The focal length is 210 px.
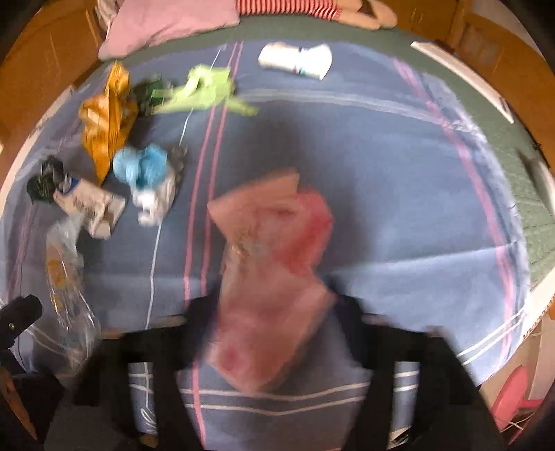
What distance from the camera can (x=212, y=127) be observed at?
0.672 ft

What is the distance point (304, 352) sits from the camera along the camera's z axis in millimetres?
119

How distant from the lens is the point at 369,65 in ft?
0.949

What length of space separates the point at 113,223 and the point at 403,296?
25.1 centimetres

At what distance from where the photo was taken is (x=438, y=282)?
0.443ft

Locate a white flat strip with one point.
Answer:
[463,74]

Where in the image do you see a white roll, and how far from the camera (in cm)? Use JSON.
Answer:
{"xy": [295, 58], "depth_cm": 22.4}

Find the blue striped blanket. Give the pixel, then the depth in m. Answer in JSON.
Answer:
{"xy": [399, 180], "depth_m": 0.176}

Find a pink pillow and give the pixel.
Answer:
(166, 21)

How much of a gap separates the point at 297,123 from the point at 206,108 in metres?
0.113

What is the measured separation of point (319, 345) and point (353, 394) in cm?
4.8

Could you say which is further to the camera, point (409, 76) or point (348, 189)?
point (409, 76)

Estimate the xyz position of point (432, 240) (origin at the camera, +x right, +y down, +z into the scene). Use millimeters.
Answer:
(138, 13, 150)

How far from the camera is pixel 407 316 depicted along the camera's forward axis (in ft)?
0.414

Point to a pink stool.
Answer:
(517,392)

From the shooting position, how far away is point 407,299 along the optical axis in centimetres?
13.1

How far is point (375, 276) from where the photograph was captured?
0.139m

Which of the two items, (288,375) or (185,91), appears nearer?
(288,375)

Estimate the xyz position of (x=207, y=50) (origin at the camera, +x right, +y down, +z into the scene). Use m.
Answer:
(-0.146, -0.380, 0.327)

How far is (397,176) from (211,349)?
212 millimetres

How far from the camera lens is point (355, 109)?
220 mm

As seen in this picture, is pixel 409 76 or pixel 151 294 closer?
pixel 151 294

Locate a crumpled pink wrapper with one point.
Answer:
(274, 277)
